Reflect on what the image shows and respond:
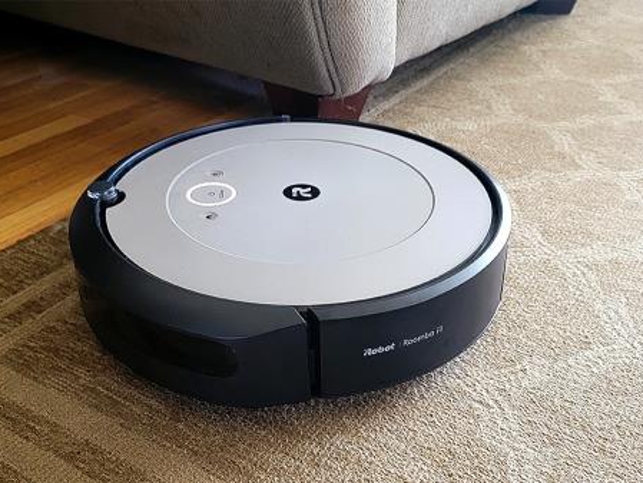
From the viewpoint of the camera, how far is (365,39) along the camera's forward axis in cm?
114

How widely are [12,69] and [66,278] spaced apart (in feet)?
2.88

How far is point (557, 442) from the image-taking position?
0.69 m

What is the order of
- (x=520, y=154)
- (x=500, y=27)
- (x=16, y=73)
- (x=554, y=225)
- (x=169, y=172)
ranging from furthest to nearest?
(x=500, y=27), (x=16, y=73), (x=520, y=154), (x=554, y=225), (x=169, y=172)

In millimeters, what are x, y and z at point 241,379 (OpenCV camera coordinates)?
(-72, 123, 682)

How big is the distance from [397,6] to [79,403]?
84 cm

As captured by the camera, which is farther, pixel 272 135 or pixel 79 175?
pixel 79 175

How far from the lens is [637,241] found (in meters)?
1.01

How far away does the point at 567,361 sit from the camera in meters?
0.79

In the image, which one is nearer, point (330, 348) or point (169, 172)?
point (330, 348)

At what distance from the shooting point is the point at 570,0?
6.78 feet

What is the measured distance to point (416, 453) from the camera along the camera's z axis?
2.24ft

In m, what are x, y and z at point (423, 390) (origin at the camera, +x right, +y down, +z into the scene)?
(0.10, 0.15, 0.76)

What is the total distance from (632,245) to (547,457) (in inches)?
17.1

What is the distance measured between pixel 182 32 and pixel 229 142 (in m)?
0.43

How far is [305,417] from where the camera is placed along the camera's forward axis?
2.38 ft

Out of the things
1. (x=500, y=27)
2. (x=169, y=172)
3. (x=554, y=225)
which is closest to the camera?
(x=169, y=172)

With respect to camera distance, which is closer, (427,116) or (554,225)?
(554,225)

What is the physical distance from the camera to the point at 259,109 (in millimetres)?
1430

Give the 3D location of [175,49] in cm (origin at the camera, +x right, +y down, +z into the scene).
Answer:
(-26, -34, 135)

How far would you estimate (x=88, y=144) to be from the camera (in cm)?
130

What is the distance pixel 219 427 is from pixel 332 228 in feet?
0.74

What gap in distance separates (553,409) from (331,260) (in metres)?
0.26
